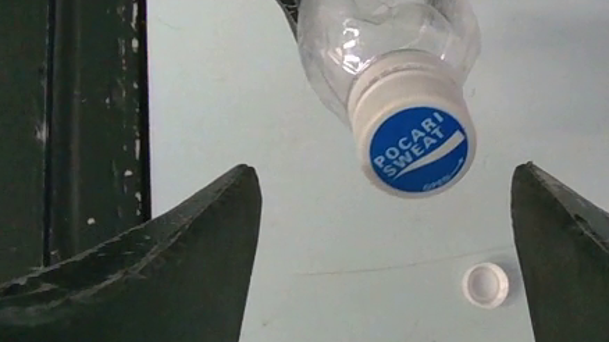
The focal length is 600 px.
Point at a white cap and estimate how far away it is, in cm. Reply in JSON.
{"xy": [412, 124], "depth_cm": 14.1}
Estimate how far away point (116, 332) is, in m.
0.074
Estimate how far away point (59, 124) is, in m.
0.412
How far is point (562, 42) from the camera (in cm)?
49.6
